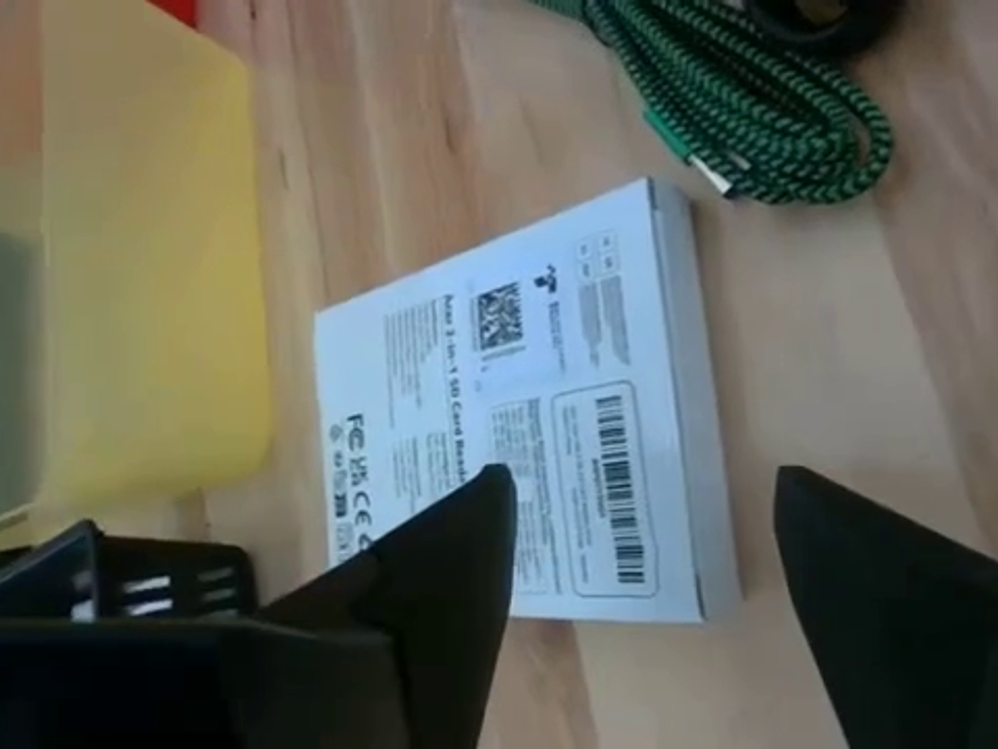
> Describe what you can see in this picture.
A white box with printed text and a barcode lies on a wooden surface, with a coiled green and black cord, a yellow container and some black objects around it, and dark gripper fingers in the foreground.
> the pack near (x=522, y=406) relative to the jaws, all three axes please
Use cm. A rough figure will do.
2cm to the left, 0cm up and 4cm forward
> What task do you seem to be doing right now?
I seem to be reaching to pick up a small white box.
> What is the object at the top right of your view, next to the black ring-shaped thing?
A coiled green and black cord
